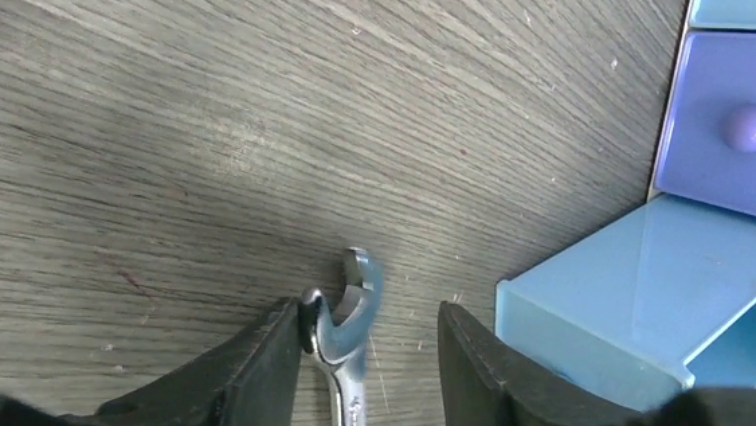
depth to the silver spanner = 6.1 inches.
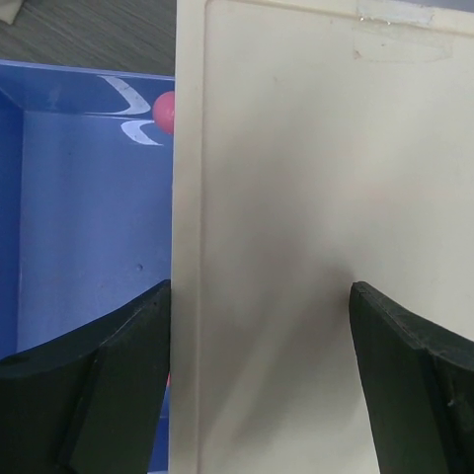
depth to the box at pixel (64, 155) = 11.8 inches.
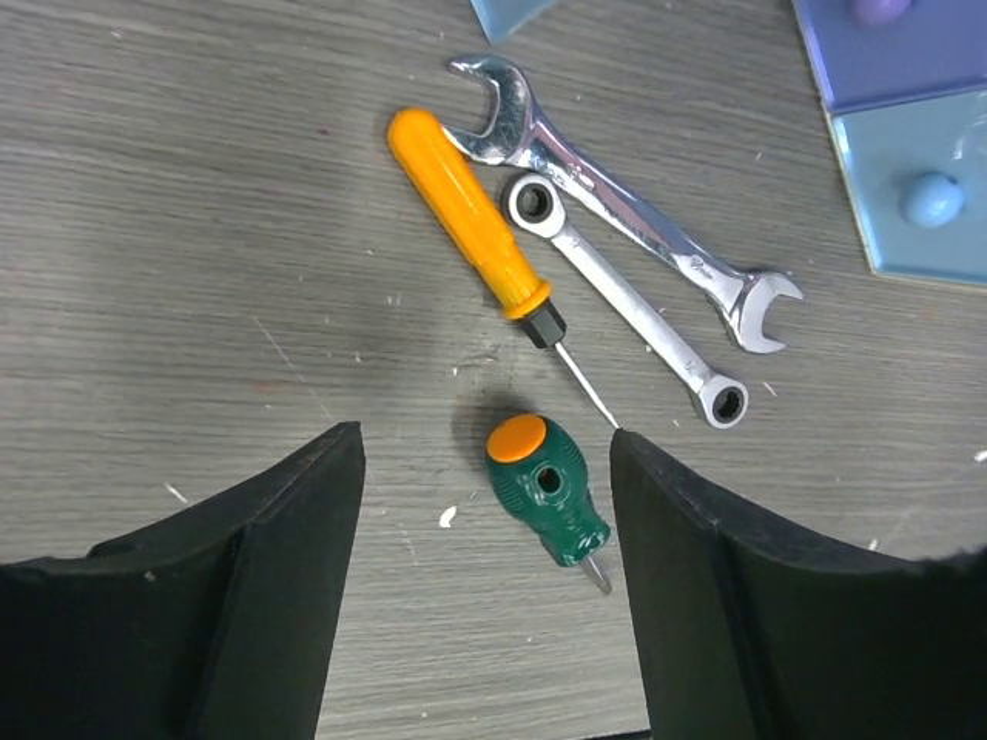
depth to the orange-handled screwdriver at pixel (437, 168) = 7.2 inches.
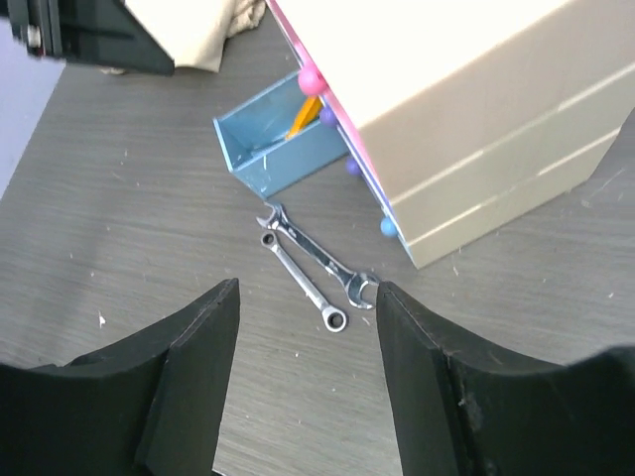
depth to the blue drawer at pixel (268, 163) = 15.6 inches.
